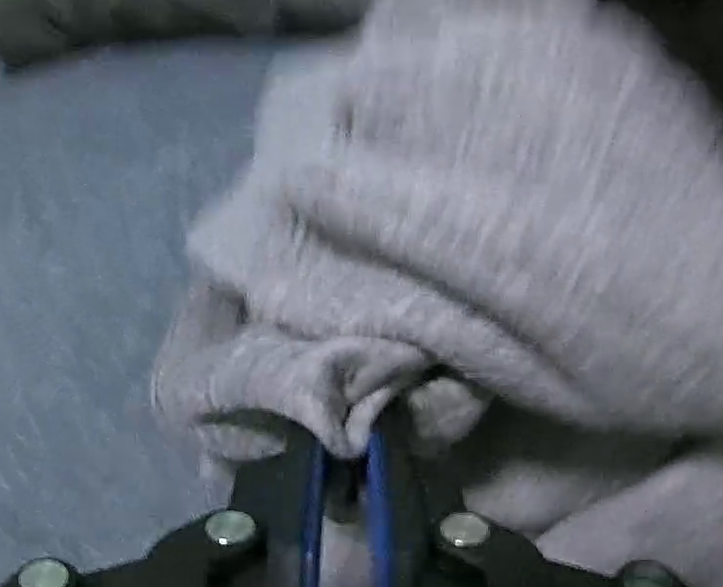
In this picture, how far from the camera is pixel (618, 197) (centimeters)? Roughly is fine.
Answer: 11 cm
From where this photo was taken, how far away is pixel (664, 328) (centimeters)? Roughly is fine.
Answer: 10 cm
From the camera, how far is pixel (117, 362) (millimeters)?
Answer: 304 mm
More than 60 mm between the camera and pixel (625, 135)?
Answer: Yep
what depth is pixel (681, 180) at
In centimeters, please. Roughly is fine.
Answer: 10 cm
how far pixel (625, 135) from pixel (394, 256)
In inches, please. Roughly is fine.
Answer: 2 in
